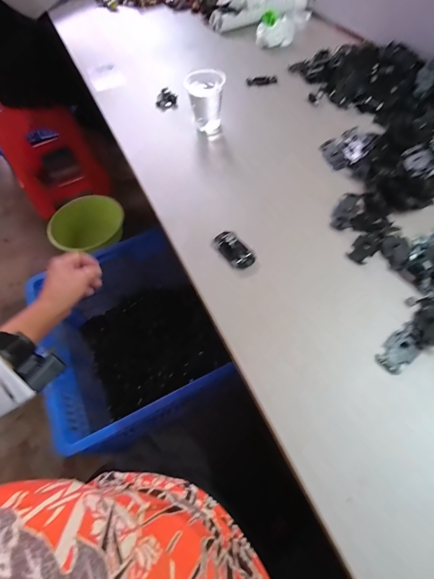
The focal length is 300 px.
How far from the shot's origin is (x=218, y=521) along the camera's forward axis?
0.32 metres

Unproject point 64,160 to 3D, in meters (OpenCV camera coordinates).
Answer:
(-0.786, -0.664, 1.558)

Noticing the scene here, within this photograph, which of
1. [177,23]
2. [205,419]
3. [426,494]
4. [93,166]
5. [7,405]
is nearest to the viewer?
[426,494]

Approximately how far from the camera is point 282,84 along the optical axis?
60.6cm

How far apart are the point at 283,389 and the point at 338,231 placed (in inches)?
8.83

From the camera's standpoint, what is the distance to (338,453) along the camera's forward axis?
0.32 meters

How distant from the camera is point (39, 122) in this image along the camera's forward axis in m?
1.19

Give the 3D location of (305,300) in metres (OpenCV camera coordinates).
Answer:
(0.110, 0.014, 0.376)

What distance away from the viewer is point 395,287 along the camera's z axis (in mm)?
364

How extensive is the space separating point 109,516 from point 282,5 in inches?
41.71

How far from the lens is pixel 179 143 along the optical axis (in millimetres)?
547

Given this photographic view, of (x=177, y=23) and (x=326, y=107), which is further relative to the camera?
(x=177, y=23)

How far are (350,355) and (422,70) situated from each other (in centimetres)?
51.3

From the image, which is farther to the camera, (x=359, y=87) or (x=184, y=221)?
(x=359, y=87)

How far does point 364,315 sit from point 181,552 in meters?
0.30

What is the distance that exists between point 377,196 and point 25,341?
1.684 feet

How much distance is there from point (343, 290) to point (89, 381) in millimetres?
865

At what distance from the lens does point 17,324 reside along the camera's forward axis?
39.9 centimetres

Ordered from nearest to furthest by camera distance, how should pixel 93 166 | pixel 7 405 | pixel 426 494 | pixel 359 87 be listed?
pixel 426 494, pixel 7 405, pixel 359 87, pixel 93 166

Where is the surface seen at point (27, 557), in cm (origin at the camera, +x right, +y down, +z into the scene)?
(-10.9, 15.4, 17.3)

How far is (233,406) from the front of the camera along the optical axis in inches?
19.97

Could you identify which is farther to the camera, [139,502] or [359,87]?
[359,87]

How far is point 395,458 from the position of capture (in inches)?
11.68
